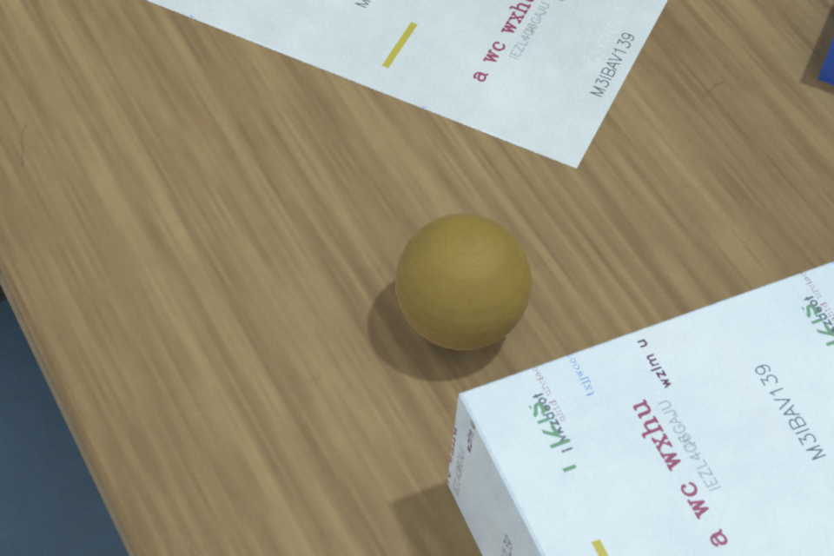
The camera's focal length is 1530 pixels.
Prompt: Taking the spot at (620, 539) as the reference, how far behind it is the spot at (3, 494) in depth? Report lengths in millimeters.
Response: About 767 millimeters further away.

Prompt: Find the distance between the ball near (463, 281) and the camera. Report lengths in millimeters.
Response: Looks like 457 millimeters.

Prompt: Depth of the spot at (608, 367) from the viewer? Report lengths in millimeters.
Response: Around 424 millimeters.

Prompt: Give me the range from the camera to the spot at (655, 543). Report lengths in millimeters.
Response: About 394 millimeters.

